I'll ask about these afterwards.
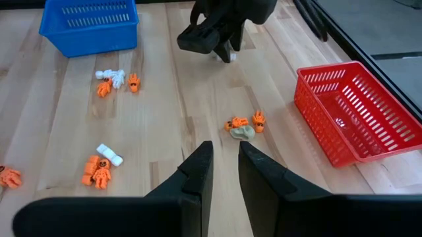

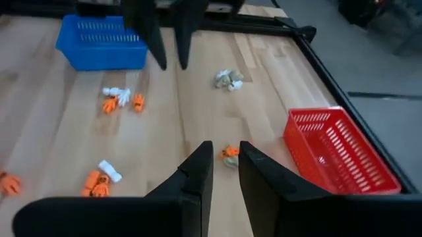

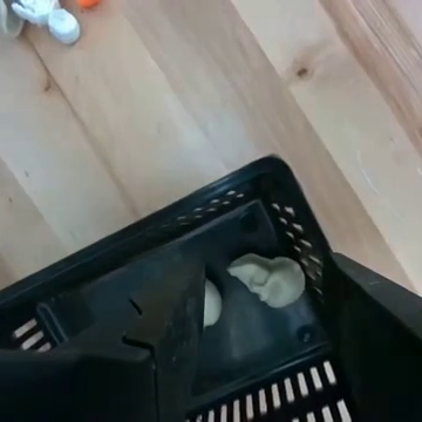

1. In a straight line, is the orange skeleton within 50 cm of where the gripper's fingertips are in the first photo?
Yes
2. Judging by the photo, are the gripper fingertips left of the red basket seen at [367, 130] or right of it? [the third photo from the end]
Left
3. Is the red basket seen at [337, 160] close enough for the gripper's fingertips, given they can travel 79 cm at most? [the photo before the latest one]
Yes
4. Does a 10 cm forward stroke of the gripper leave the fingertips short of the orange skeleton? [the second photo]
Yes
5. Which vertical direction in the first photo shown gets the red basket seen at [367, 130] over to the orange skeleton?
Down
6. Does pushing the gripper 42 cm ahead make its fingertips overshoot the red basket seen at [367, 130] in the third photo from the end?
Yes
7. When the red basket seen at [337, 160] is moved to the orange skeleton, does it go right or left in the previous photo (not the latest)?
Left
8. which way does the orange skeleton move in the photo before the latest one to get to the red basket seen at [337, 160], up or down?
Down
